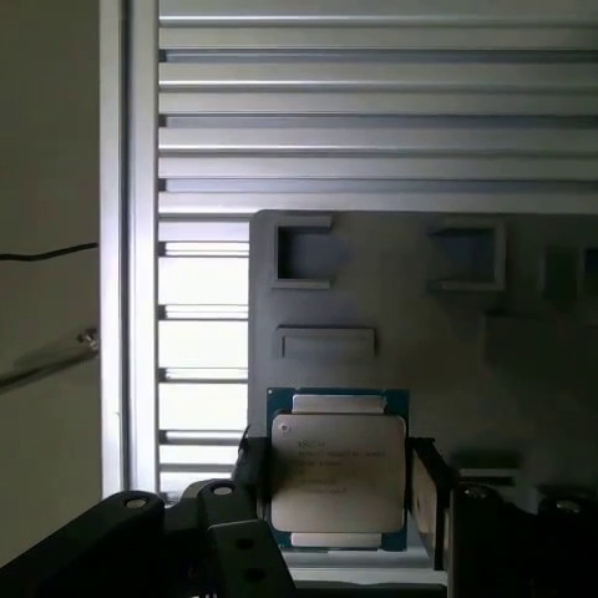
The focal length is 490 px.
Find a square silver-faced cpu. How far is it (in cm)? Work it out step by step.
Pixel: (338, 466)
Edge pixels: (272, 479), (405, 479)
Apparent size = 405 - 272 = 133 px
True size: about 4.2 cm
Depth = focal length * true size / apparent size = 490 * 4.2 / 133 = 15.5 cm
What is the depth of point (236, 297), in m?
0.31
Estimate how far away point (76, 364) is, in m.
1.14
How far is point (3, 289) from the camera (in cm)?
113.1
